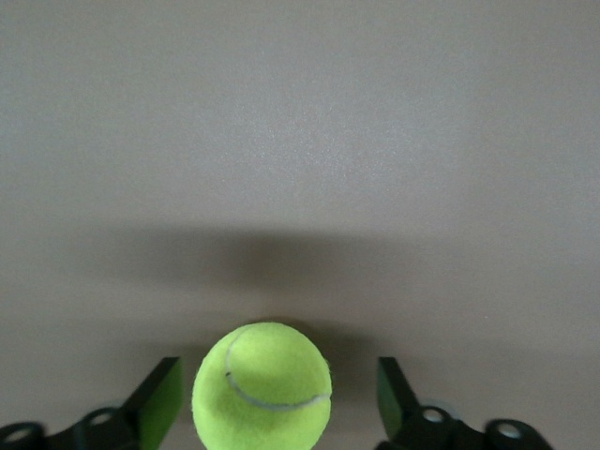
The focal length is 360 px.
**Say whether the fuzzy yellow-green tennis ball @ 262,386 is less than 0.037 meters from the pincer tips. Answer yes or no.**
yes

